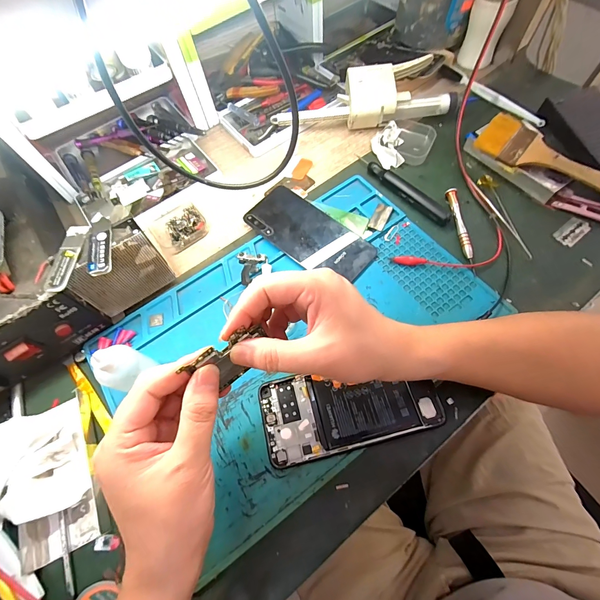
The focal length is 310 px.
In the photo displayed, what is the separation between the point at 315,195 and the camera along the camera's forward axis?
400 millimetres

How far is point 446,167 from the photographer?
40.9cm

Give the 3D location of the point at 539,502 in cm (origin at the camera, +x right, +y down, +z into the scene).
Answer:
(33.2, 28.0, 43.3)

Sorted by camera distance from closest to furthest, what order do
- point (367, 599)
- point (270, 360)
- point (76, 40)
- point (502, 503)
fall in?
point (270, 360), point (76, 40), point (367, 599), point (502, 503)

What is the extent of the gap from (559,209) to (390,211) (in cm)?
19.9

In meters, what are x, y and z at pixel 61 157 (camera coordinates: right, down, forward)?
(-0.338, -0.202, 0.444)

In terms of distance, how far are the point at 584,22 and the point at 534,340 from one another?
3.573ft

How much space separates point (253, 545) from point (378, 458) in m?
0.122

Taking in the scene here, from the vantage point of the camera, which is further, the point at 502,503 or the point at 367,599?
the point at 502,503

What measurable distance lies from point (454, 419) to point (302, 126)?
0.414m

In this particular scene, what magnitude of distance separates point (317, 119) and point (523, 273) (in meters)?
0.329

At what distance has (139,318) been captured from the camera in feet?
1.120

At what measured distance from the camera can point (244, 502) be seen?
10.39 inches

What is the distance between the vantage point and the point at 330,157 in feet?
1.432

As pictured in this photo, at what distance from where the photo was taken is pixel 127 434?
185mm

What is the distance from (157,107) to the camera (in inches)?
19.22

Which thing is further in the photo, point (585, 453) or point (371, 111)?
point (585, 453)

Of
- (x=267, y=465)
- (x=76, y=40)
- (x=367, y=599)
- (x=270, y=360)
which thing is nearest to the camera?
(x=270, y=360)

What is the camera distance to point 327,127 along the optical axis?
461 mm

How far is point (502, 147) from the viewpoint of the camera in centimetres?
37.5

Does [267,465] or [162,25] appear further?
[162,25]

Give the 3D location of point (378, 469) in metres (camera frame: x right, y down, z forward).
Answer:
(0.067, 0.144, 0.266)

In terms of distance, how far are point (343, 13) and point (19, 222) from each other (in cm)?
64.5
